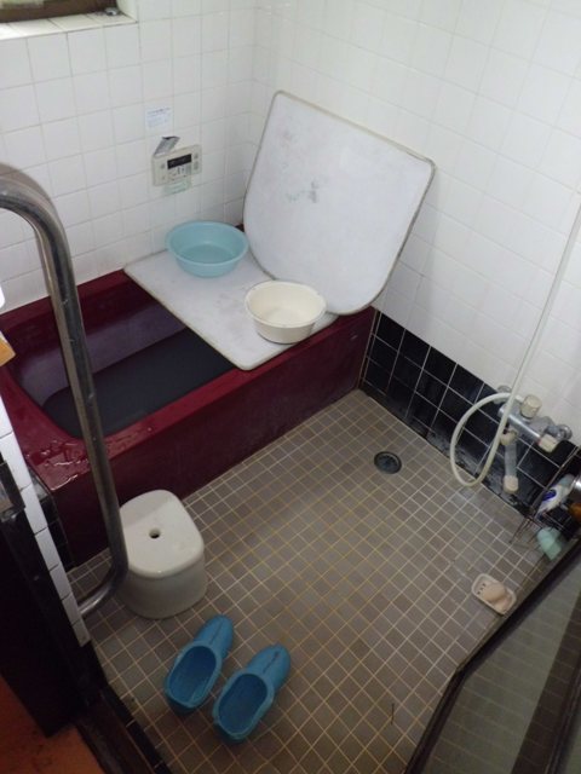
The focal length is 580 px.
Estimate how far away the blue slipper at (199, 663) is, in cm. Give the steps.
Edge pixels: (223, 615), (176, 709)
Actual size across the view ≈ 27.7 cm
Apparent size = √((223 - 176)² + (709 - 615)²) = 105 px
Depth = focal length · actual size / apparent size = 580 · 27.7 / 105 = 153.0 cm
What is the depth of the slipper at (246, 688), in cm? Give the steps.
Edge pixels: (284, 647), (221, 732)
Actual size across the view ≈ 27.3 cm
Apparent size = √((284 - 221)² + (732 - 647)²) = 106 px
Depth = focal length · actual size / apparent size = 580 · 27.3 / 106 = 149.4 cm
